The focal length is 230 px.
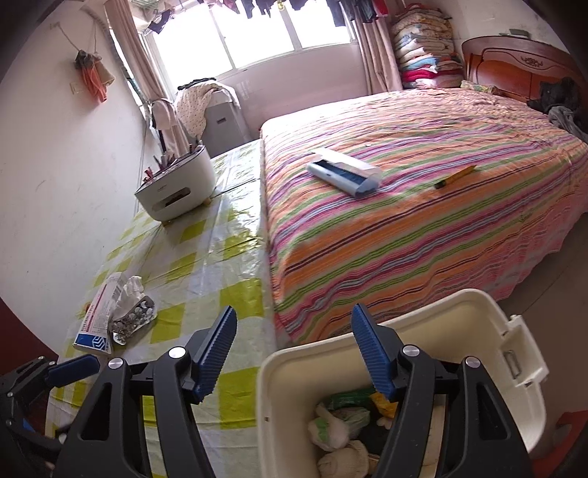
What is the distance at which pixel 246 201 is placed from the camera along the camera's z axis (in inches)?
17.38

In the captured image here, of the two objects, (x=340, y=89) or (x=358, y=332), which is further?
(x=340, y=89)

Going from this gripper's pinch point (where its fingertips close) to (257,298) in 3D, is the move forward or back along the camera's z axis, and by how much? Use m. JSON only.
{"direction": "forward", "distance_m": 0.116}

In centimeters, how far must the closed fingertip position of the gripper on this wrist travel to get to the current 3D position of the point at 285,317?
15.1

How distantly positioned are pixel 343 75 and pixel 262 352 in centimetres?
292.9

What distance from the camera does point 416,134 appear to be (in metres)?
0.446

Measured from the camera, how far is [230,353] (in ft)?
0.649

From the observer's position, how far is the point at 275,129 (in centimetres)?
98.6

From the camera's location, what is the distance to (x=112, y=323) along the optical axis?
9.85 inches

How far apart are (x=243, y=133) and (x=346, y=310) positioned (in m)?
2.119

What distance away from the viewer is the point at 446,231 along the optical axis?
0.275 m

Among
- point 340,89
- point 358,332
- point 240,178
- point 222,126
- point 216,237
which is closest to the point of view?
point 358,332

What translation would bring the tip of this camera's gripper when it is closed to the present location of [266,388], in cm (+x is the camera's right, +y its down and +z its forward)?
(-2.3, 7.5, 2.7)

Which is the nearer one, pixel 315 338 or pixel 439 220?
pixel 439 220

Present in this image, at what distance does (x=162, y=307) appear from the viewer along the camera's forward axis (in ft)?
0.921

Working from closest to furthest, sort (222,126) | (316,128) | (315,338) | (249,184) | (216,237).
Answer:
(315,338)
(216,237)
(249,184)
(316,128)
(222,126)

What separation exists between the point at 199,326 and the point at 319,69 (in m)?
2.849

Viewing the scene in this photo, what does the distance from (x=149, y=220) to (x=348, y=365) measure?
27.43 inches

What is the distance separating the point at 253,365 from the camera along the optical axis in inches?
7.17

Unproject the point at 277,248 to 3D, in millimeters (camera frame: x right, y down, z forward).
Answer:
(-24, -3, 323)

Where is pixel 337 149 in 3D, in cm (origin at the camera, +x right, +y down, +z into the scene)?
(9.9, -22.9, 47.5)

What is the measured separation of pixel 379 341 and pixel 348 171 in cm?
29.3

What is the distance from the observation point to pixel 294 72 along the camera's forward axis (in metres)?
2.014

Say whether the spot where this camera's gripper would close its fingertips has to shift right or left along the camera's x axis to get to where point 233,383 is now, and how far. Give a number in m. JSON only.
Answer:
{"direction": "left", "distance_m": 0.055}

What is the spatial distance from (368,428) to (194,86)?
2.409 metres

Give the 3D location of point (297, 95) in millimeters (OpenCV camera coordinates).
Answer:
(43, -1798, 2192)

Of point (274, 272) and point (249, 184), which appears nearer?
point (274, 272)
